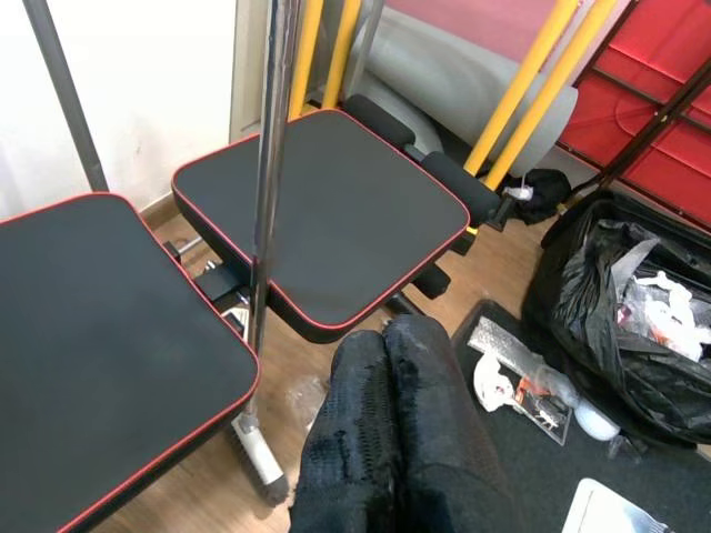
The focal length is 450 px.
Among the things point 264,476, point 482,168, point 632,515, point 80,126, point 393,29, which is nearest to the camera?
point 80,126

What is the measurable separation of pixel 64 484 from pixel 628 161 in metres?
1.329

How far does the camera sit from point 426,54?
1.035 meters

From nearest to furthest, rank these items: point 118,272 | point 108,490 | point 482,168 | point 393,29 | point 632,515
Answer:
point 108,490 → point 118,272 → point 632,515 → point 393,29 → point 482,168

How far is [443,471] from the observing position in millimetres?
61

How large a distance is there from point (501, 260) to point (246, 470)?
2.709 feet

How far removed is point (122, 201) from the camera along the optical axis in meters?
0.481

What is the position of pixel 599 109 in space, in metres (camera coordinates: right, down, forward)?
(0.622, -0.401, 1.175)

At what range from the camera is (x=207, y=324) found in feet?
1.380

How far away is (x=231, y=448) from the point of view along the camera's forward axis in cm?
72.2

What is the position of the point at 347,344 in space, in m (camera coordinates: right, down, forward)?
(-0.003, 0.016, 0.086)

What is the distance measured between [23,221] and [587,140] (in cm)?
127.2

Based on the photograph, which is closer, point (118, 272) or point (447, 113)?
point (118, 272)

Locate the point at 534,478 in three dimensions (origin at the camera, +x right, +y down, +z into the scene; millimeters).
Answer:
(322, 405, 831)

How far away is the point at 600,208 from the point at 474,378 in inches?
19.04

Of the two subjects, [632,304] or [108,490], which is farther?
[632,304]

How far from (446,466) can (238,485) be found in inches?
29.16

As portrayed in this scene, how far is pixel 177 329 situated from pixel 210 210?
0.491ft

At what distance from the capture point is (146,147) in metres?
0.855

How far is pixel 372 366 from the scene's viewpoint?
79 mm

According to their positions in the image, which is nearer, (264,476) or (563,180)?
(264,476)

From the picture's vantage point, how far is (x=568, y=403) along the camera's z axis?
941 millimetres

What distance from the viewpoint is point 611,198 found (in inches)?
39.80
